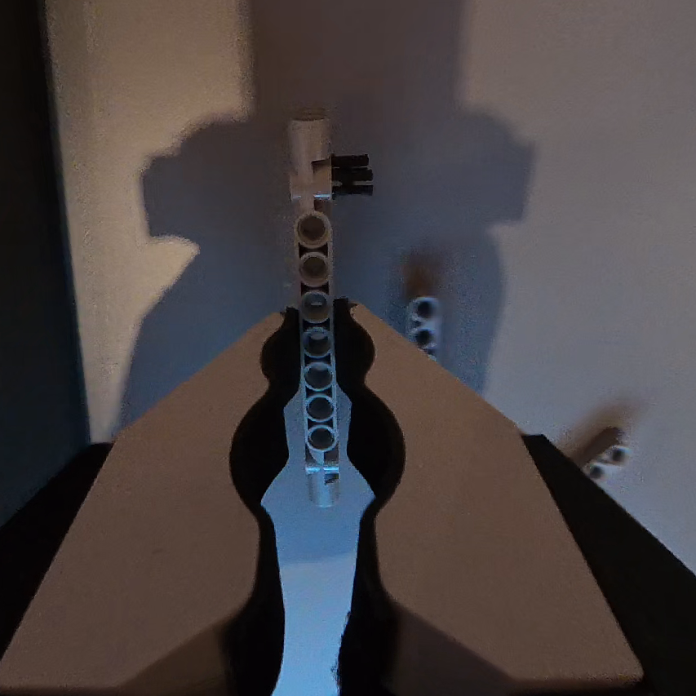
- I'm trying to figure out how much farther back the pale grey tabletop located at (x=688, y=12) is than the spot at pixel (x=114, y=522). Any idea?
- approximately 7.8 centimetres
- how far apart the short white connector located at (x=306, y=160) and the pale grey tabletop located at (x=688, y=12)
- approximately 9.8 centimetres
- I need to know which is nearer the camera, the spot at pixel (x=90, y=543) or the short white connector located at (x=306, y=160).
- the spot at pixel (x=90, y=543)
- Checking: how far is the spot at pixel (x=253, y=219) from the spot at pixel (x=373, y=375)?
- approximately 7.2 centimetres
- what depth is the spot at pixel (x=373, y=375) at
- approximately 10.9 centimetres
